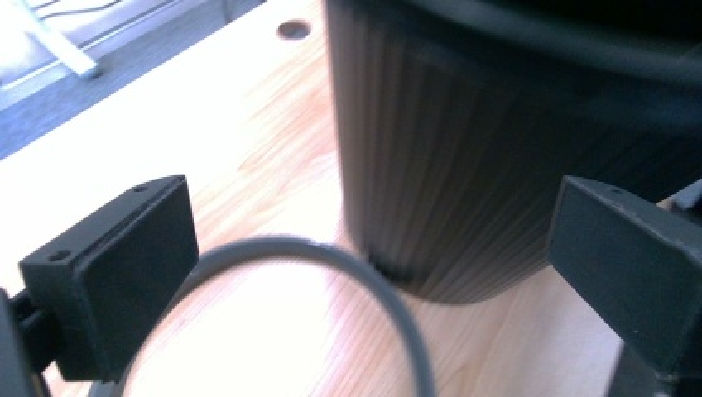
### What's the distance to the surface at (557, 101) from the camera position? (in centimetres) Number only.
11.0

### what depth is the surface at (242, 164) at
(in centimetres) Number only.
39.7

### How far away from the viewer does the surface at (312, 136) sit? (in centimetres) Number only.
42.0

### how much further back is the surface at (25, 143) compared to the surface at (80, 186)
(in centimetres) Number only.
81.9

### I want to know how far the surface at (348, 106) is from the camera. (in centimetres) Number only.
18.3

